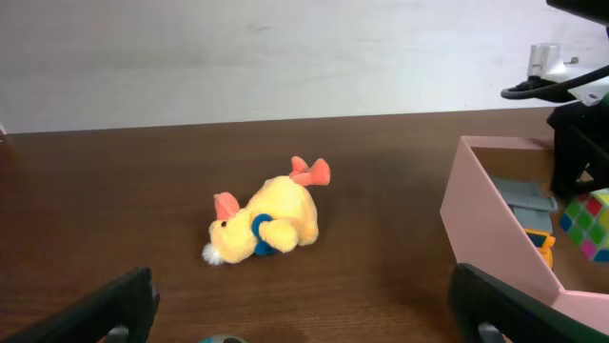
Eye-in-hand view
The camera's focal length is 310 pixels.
If the colour cube at [584, 222] were pushed directly away from the centre of the photo, which way would it move in the image, right or left? -> right
If the arm picks up the colour cube at [584, 222] and sets it down on the yellow plush duck at [261, 229], is its sideways motion in the image leftward? -> yes
